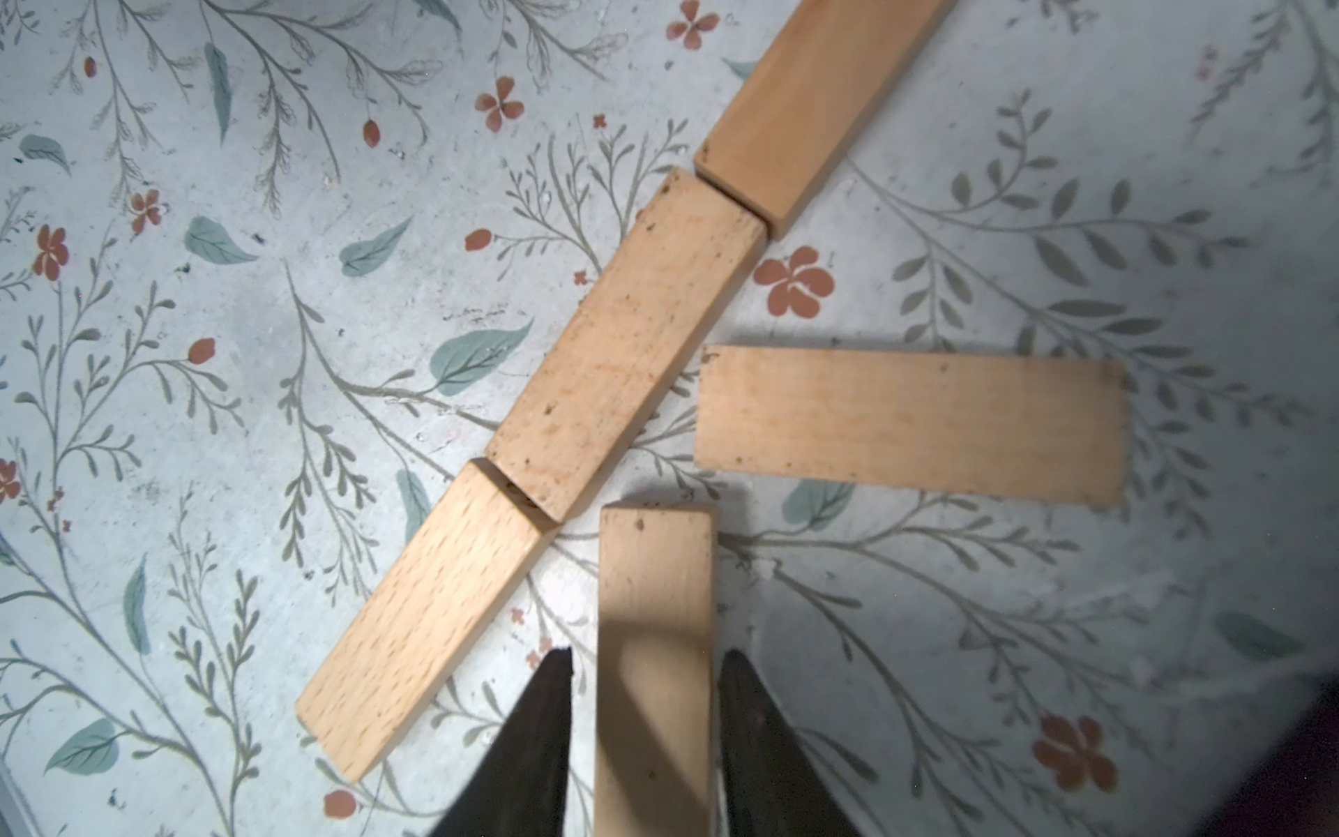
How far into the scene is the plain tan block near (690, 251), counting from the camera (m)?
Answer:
0.10
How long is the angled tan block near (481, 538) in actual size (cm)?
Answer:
8
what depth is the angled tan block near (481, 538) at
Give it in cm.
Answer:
11
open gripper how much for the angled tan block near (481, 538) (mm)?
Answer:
26
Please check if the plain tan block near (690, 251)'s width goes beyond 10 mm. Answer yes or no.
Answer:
yes
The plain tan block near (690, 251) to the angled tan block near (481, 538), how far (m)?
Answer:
0.08
